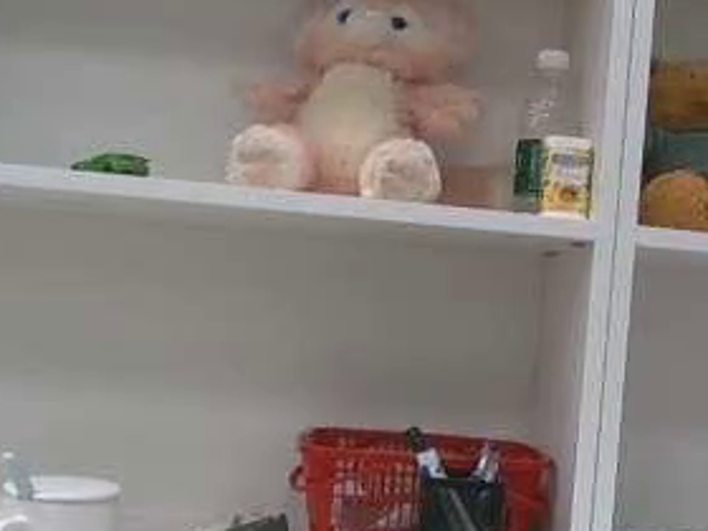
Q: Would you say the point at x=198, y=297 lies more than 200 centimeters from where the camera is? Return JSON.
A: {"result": false}
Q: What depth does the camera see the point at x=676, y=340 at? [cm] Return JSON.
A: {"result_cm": 110.7}
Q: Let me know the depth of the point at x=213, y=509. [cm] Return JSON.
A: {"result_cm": 109.6}
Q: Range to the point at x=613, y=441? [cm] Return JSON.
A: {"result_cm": 86.2}
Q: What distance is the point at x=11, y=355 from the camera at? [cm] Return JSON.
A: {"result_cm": 111.0}
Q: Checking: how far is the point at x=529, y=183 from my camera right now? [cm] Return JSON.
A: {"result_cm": 97.1}
